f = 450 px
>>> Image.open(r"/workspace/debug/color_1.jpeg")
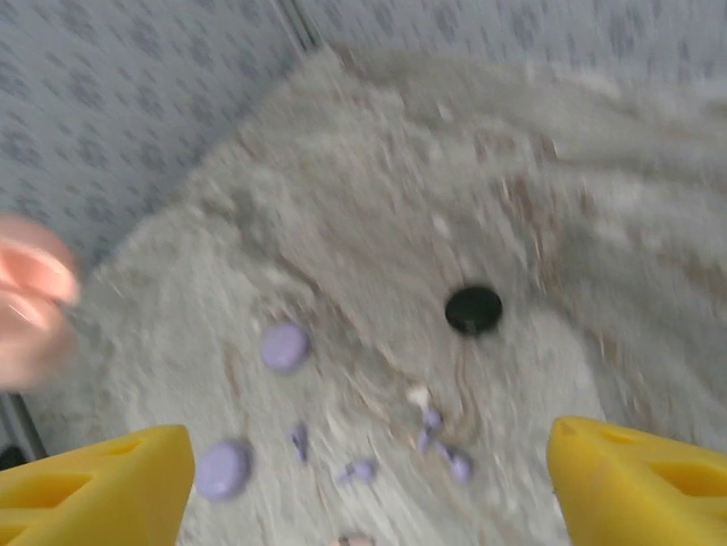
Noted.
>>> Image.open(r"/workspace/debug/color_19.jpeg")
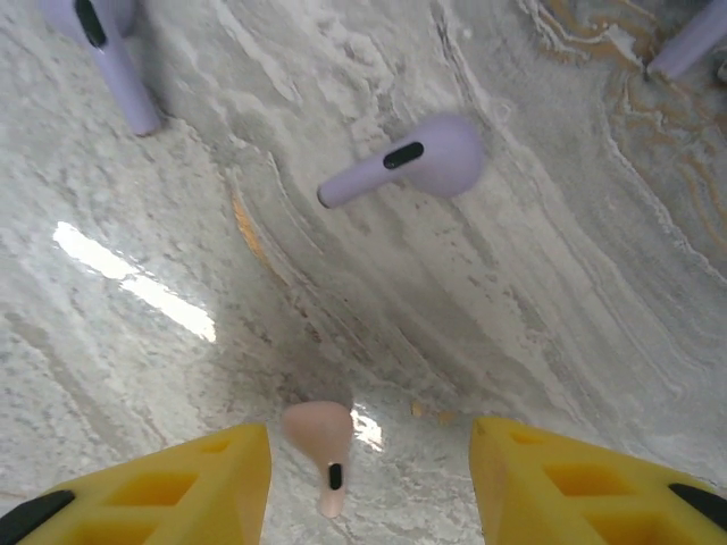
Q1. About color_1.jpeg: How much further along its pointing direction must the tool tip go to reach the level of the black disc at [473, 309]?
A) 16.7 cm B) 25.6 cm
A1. B)

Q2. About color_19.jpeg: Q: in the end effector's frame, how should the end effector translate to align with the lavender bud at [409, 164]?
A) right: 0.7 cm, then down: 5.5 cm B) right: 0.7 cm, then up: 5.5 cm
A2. B)

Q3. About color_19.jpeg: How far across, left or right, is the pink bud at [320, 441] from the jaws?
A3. left: 1.1 cm

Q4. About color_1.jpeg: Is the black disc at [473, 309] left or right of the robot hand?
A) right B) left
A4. A)

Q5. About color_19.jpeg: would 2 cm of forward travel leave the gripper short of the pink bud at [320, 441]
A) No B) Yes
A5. A)

